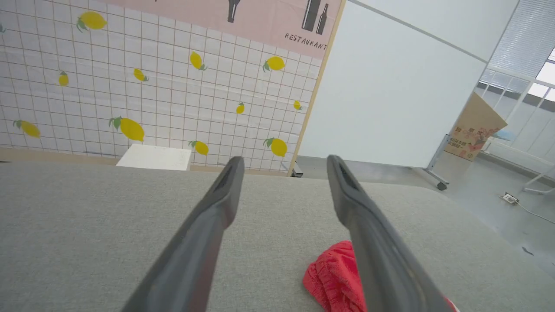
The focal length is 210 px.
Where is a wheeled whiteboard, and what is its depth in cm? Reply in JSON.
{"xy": [399, 78], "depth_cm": 112.6}
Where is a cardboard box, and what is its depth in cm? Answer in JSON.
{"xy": [480, 122], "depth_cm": 230.8}
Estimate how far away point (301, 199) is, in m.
0.399
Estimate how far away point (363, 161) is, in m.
1.348
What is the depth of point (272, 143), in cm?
95.3
